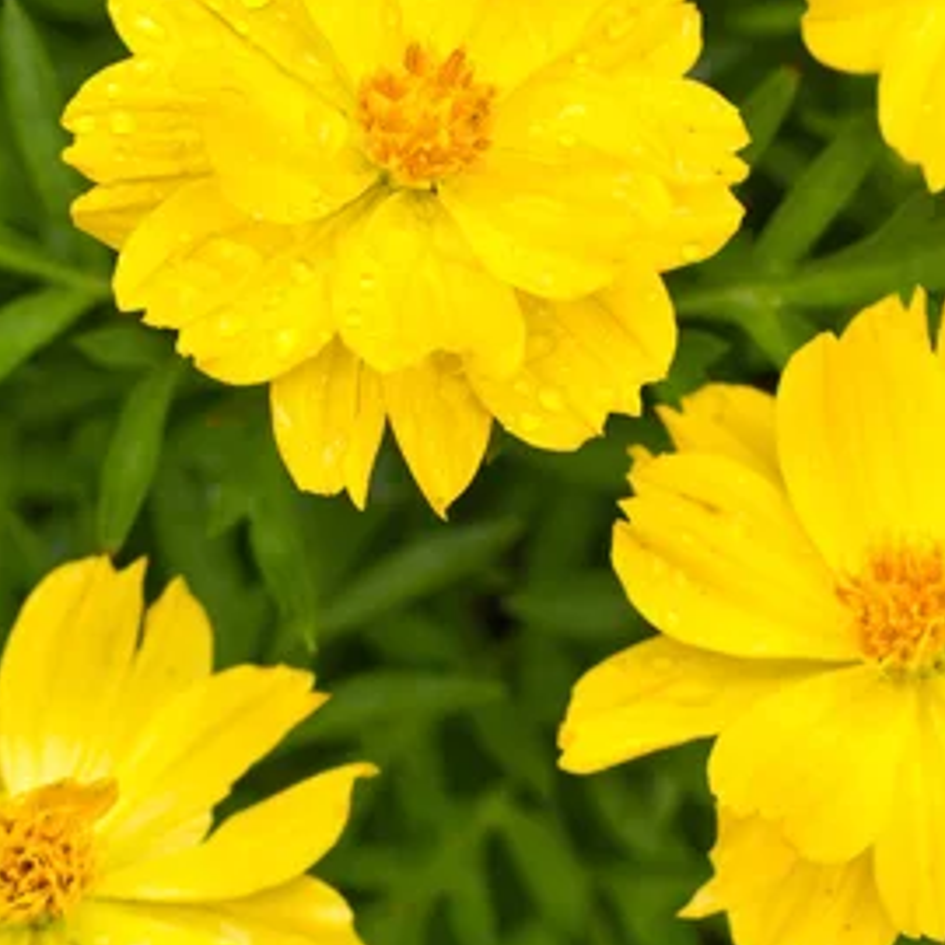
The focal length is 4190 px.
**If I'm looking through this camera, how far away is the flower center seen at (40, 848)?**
325 mm

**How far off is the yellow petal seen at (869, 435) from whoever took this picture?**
329 mm

